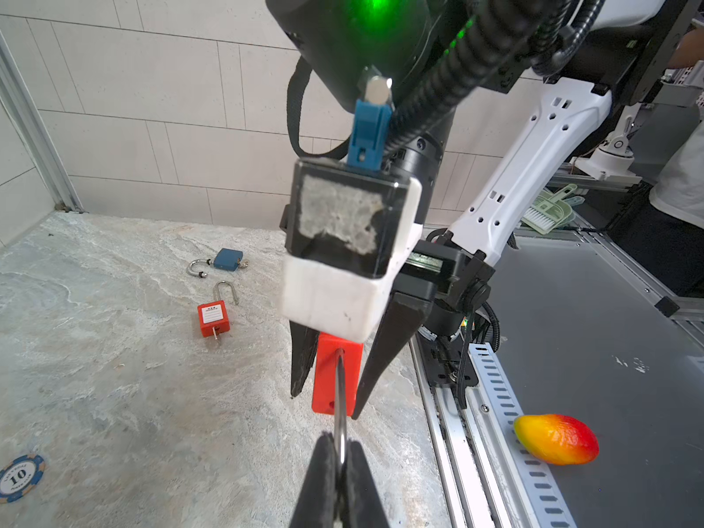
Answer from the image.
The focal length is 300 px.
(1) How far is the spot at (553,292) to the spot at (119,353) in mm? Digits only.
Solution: 748
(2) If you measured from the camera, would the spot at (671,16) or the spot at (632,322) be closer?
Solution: spot at (671,16)
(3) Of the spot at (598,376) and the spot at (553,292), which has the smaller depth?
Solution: spot at (598,376)
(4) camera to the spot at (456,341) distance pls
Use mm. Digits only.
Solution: 462
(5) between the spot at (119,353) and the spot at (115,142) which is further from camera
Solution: spot at (115,142)
